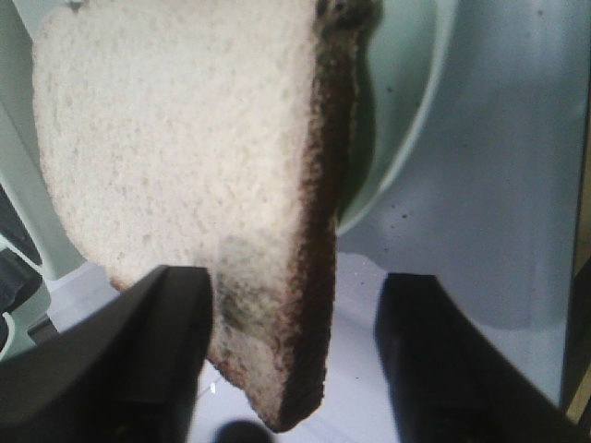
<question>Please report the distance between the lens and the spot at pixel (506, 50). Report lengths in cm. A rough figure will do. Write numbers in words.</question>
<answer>nine centimetres</answer>
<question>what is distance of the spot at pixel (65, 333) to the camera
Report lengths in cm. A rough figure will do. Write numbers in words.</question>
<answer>eight centimetres</answer>
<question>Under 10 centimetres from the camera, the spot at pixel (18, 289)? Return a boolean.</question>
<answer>false</answer>
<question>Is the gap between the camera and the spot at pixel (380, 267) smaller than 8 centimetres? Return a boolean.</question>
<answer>false</answer>
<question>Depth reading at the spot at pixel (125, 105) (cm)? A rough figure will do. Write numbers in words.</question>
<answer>fourteen centimetres</answer>
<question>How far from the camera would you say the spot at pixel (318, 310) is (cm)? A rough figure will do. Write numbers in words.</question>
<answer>eleven centimetres</answer>
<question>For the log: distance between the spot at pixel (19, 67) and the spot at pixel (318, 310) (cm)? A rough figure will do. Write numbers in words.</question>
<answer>sixteen centimetres</answer>
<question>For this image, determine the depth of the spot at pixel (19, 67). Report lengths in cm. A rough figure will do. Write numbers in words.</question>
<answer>eighteen centimetres</answer>
